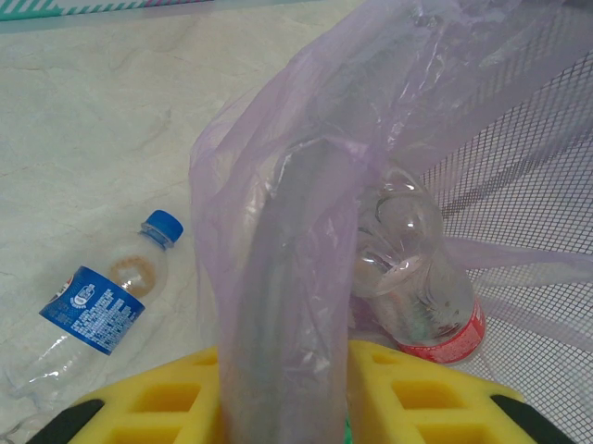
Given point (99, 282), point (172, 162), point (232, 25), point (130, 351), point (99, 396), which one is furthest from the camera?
point (232, 25)

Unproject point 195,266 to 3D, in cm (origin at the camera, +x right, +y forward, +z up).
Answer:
(-8.7, 33.1, -4.0)

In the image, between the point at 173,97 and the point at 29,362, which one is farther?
the point at 173,97

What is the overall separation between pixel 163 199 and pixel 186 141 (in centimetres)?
6.6

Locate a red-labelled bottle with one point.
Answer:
(422, 305)

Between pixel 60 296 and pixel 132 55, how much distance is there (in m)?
0.26

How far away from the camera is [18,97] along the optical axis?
33.0cm

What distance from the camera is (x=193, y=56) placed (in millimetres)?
399

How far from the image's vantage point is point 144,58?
38.0cm

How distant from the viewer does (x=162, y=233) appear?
0.30 m

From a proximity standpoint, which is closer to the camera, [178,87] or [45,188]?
[45,188]

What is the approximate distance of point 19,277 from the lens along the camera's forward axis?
0.29 meters

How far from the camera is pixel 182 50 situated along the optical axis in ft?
1.30

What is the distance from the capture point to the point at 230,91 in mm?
399

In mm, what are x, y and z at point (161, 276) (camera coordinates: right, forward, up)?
(-114, 319, -47)

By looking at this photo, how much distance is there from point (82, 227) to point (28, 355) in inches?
4.20

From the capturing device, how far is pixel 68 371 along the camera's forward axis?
0.28 m

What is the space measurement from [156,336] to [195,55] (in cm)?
29.6
